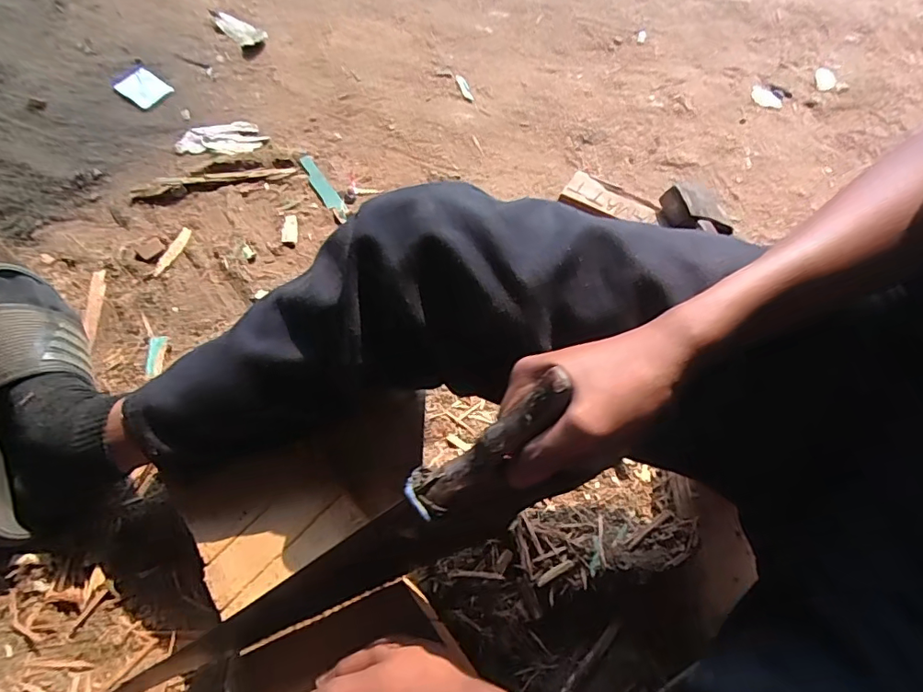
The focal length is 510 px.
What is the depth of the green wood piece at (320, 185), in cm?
74.3
